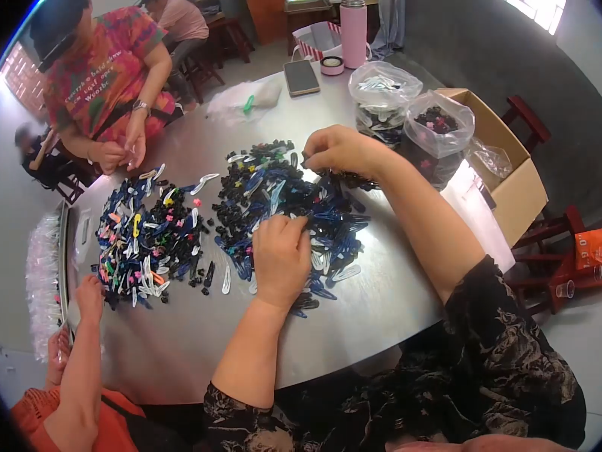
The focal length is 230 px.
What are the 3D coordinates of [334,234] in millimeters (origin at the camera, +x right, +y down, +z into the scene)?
(53, 13, 361)

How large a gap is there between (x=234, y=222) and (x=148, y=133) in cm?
45.2

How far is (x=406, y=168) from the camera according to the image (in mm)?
270

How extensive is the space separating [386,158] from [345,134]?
6.2 cm

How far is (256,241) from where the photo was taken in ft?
1.095

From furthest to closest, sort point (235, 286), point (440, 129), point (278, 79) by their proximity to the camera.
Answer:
1. point (278, 79)
2. point (235, 286)
3. point (440, 129)

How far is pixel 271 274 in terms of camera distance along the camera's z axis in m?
0.299

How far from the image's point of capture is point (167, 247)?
1.306 ft

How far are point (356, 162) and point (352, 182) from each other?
10.0 centimetres

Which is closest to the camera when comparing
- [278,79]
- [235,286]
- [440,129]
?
[440,129]

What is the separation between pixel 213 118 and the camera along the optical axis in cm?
51.2

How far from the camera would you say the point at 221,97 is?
51.6 centimetres

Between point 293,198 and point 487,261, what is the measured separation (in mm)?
322

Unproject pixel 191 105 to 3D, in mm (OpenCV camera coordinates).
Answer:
(-1012, -1091, 1742)

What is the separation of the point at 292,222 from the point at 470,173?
37.3 cm

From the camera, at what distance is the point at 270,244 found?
30.9cm

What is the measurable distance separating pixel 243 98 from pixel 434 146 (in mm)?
452

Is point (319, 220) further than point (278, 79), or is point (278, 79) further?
point (278, 79)

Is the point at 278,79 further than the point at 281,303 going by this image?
Yes

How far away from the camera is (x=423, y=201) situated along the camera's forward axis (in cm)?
26.5

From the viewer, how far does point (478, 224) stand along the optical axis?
330 mm

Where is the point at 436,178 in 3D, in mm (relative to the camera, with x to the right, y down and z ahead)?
(210, -75, 311)

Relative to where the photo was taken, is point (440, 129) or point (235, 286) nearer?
point (440, 129)
